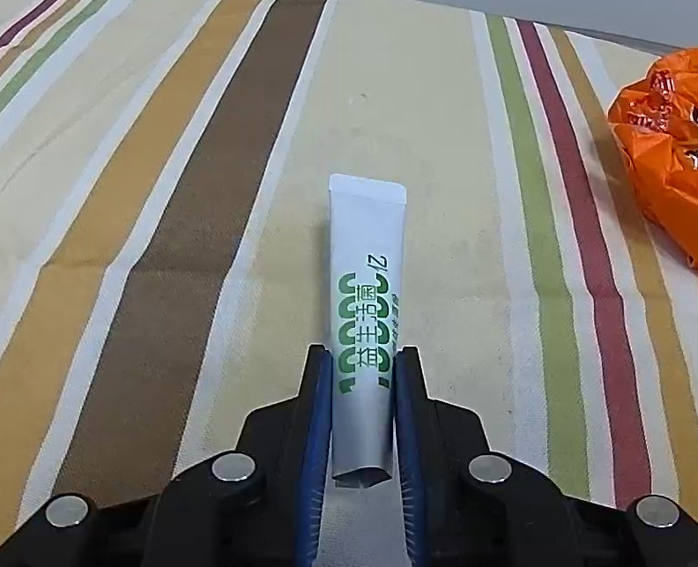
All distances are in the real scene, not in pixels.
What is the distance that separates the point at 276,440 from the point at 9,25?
0.323 m

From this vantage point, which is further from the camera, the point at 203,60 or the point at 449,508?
the point at 203,60

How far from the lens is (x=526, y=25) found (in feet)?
0.971

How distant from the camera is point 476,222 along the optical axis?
0.616ft

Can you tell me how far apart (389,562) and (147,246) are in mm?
120

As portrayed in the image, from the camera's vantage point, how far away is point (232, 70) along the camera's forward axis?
236 millimetres

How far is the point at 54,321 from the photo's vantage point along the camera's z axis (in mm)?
150

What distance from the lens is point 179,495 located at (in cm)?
7.2

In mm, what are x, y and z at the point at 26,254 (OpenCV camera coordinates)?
(-111, -8, 164)

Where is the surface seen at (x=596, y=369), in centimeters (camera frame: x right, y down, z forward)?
(7.5, 2.8, 15.4)

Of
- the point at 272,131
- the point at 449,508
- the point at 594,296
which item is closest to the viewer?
the point at 449,508

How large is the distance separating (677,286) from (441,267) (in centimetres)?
9.2

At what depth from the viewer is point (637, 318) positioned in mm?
166

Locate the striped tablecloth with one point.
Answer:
(12,235)

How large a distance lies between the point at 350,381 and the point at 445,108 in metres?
0.153

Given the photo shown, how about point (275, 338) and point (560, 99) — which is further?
point (560, 99)

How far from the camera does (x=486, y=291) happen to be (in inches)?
6.68

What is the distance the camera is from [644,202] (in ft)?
0.598
